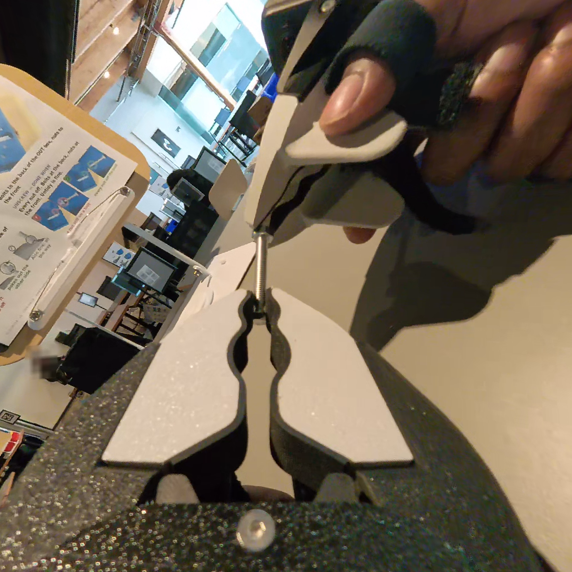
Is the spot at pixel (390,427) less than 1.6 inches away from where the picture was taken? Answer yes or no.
No

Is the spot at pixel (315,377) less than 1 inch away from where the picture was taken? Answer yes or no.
No

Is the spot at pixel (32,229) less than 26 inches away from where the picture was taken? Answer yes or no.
Yes

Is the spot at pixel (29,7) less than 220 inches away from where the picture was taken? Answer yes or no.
Yes

